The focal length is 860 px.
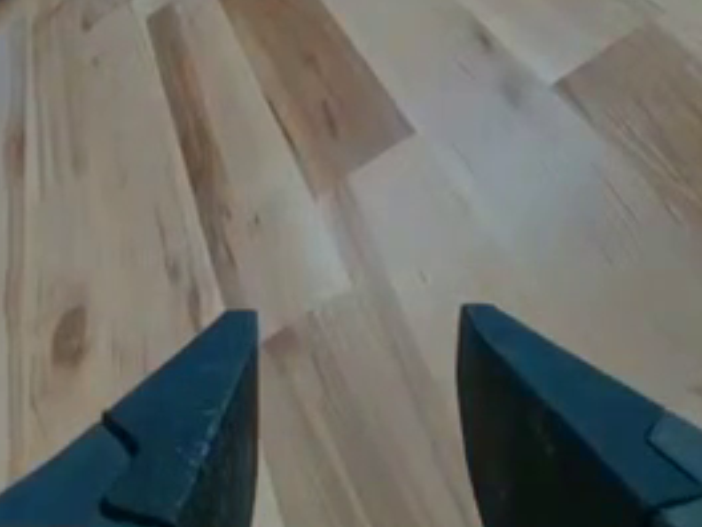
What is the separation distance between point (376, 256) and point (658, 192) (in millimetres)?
87

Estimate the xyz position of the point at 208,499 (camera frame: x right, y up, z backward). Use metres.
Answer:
(-0.011, -0.018, -0.067)

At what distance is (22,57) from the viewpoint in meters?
0.550

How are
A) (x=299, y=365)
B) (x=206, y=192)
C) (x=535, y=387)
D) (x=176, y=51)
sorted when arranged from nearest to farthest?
1. (x=535, y=387)
2. (x=299, y=365)
3. (x=206, y=192)
4. (x=176, y=51)

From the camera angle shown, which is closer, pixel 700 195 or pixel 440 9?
pixel 700 195

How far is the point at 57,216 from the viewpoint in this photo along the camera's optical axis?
0.396 meters

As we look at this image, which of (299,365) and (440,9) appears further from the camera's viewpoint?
(440,9)

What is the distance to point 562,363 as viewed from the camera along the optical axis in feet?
0.294

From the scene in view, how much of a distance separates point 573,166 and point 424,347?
7.2cm

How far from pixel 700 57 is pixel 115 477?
252mm

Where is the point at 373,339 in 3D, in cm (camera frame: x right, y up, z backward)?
(0.6, -2.2, -26.1)

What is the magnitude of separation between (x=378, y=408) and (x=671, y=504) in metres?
0.183

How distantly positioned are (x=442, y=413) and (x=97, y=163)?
244 millimetres

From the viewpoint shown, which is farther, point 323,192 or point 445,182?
point 323,192

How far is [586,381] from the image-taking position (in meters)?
0.087

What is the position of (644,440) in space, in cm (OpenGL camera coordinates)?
(2.4, -1.4, -7.4)

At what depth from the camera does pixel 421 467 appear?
0.228m

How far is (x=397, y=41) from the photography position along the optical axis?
0.351m

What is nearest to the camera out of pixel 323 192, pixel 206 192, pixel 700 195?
pixel 700 195

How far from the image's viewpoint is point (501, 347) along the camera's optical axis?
3.70 inches

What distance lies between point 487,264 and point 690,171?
0.199ft

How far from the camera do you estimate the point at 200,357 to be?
8.8 centimetres

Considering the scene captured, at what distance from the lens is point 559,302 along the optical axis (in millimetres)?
239
